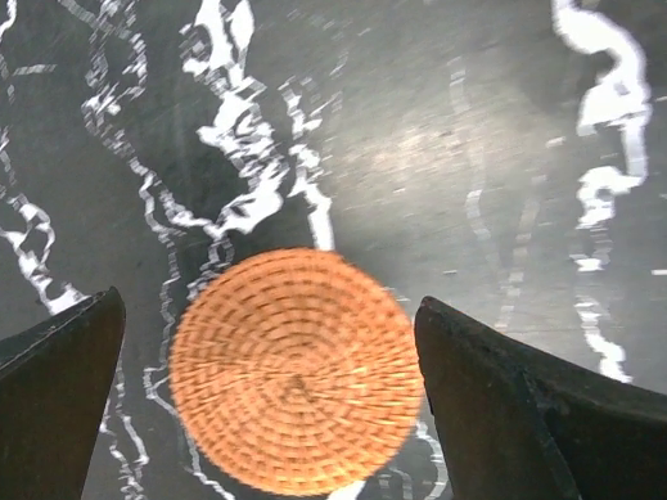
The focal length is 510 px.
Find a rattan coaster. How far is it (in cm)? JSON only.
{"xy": [294, 386], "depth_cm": 19.5}
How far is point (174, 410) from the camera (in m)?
0.205
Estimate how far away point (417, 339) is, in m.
0.146
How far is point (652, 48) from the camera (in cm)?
18.4
